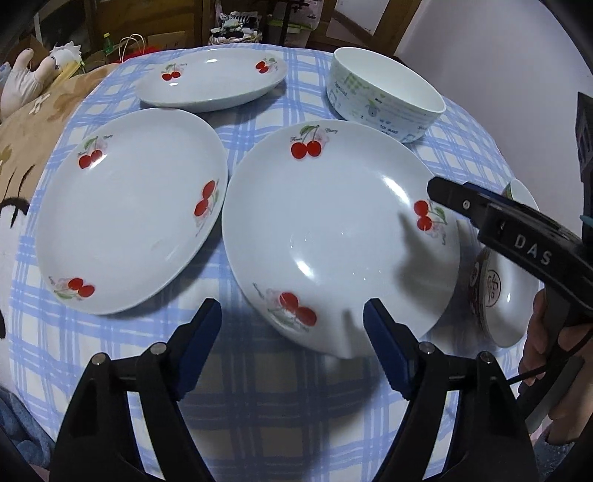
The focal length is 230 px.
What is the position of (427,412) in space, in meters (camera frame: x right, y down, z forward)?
(0.037, 0.047, 0.041)

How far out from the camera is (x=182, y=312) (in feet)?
0.440

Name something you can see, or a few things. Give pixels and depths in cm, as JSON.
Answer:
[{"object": "blue checked tablecloth", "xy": [259, 408], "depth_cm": 12.2}]

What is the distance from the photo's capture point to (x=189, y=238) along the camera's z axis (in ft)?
0.480

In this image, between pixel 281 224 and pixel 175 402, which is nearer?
pixel 175 402

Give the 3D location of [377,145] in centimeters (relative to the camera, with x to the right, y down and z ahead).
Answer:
(7.8, -8.9, 18.9)

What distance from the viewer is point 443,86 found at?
1.080 meters

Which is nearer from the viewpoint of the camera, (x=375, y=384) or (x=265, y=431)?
(x=265, y=431)

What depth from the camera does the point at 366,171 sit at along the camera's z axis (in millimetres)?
199

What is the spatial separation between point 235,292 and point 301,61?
1.097ft

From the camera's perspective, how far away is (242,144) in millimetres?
192

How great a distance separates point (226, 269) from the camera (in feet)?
0.497

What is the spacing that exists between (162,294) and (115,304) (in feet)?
0.120

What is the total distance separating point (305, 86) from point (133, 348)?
1.069 feet

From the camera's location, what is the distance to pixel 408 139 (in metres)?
0.222

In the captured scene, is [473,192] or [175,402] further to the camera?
[473,192]

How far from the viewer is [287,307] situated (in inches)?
5.54

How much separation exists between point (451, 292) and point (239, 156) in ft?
0.680
